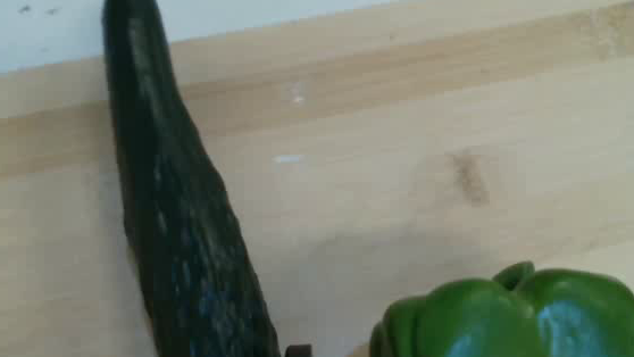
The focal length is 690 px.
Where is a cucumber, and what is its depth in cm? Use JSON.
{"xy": [215, 337], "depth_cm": 19.0}
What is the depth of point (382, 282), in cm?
23.6
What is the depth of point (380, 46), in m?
0.273
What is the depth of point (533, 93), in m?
0.268
